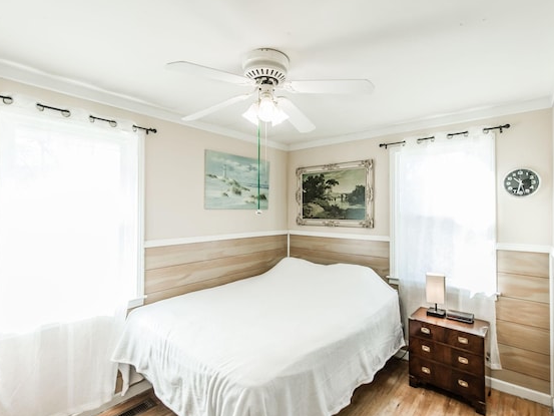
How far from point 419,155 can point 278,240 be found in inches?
78.2

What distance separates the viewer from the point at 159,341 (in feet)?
6.80

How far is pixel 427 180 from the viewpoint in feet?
9.28

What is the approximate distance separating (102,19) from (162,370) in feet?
6.62

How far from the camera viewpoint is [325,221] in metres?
3.70

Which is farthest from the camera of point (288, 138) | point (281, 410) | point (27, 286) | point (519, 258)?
point (288, 138)

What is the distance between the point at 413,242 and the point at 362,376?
1.38 meters

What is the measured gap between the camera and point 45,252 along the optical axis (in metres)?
2.10

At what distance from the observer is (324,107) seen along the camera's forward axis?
8.61 feet

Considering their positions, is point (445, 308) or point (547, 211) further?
point (445, 308)

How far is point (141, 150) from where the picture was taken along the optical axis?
2644mm

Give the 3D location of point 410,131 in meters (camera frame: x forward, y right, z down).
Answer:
(3.03, 1.37, -0.78)

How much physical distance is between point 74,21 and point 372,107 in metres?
2.13

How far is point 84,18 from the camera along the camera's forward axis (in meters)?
1.48

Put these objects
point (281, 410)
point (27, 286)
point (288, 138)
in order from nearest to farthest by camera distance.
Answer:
1. point (281, 410)
2. point (27, 286)
3. point (288, 138)

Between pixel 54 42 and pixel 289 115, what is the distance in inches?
53.0

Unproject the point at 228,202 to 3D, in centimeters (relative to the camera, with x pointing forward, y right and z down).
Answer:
(338, -53, -6)

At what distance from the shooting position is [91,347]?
2.30m

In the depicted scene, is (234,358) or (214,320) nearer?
(234,358)

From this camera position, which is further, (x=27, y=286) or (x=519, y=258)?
(x=519, y=258)

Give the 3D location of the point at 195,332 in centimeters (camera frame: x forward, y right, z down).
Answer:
(200, -53, 82)

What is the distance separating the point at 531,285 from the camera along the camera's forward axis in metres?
2.37

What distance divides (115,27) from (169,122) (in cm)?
135
